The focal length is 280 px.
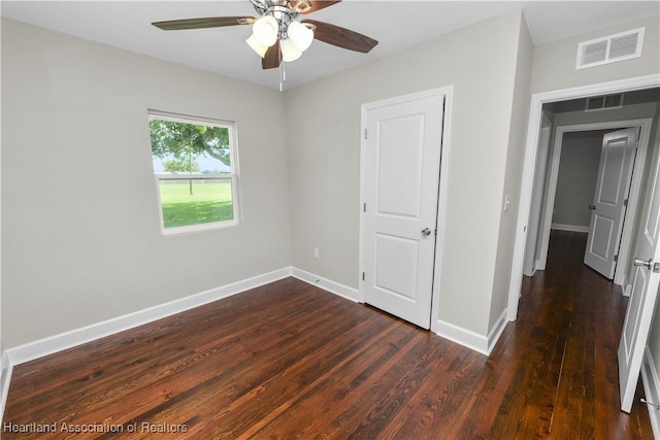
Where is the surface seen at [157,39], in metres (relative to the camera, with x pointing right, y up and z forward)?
(-1.39, 1.45, 2.21)

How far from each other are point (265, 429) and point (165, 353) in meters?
1.18

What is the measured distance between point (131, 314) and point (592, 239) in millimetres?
6059

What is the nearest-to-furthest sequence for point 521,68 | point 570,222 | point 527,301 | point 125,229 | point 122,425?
point 122,425 < point 521,68 < point 125,229 < point 527,301 < point 570,222

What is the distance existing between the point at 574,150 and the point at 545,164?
4.61 m

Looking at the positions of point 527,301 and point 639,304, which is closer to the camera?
point 639,304

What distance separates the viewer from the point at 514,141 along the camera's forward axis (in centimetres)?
210

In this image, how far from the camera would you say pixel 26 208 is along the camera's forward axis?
2.04 meters

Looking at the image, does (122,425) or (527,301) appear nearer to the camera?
(122,425)

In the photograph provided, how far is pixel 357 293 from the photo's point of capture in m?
3.11

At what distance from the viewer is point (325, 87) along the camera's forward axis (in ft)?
10.1

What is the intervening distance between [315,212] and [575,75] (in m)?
2.69

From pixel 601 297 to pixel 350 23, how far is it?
3950 mm

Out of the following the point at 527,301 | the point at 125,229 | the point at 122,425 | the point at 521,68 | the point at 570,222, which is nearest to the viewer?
the point at 122,425

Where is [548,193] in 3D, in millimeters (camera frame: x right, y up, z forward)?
(3064, 377, 3865)

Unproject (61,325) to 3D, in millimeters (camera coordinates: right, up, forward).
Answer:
(-2203, -863, 2256)

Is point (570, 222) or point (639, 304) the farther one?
point (570, 222)

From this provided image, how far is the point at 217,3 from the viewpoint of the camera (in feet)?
5.81

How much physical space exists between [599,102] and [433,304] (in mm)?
3341

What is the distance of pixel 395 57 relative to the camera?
2.46 meters

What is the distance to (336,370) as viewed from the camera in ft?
6.64

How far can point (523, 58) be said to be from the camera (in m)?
2.00

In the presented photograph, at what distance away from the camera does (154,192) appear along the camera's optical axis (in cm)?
262
